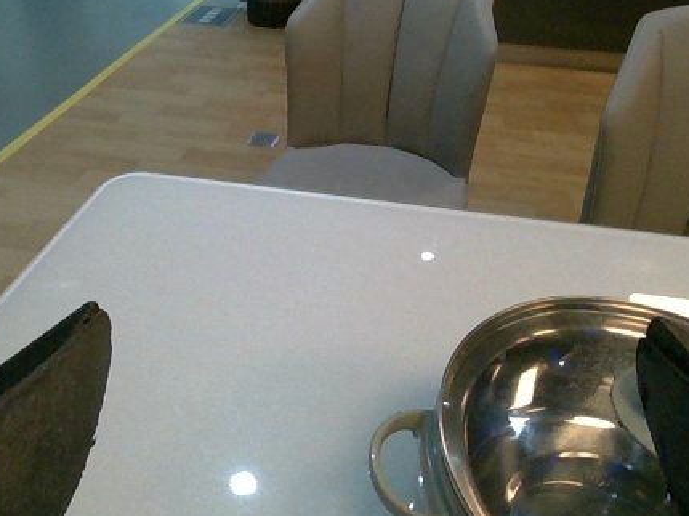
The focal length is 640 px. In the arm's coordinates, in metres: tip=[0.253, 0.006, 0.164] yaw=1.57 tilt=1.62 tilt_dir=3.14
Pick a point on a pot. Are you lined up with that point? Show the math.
Pot: pixel (535, 483)
Spot straight below the gripper: below the image
Offset right in the image ≈ 0.149 m
Offset up in the image ≈ 0.206 m
Image right, in the arm's axes = (cos(yaw), sin(yaw)) = (cos(1.57), sin(1.57)) = (0.001, 1.000)
Image up, in the arm's axes = (-sin(yaw), cos(yaw)) = (-1.000, 0.001)
Move = offset right × image right + offset up × image up = 0.149 × (0.001, 1.000) + 0.206 × (-1.000, 0.001) = (-0.206, 0.149) m
New position = tip + move = (0.253, 0.006) + (-0.206, 0.149) = (0.047, 0.155) m
Length of the move = √((-0.206)² + 0.149²) = 0.254 m
Lined up (within 0.02 m)? 0.254 ≥ 0.02, so no
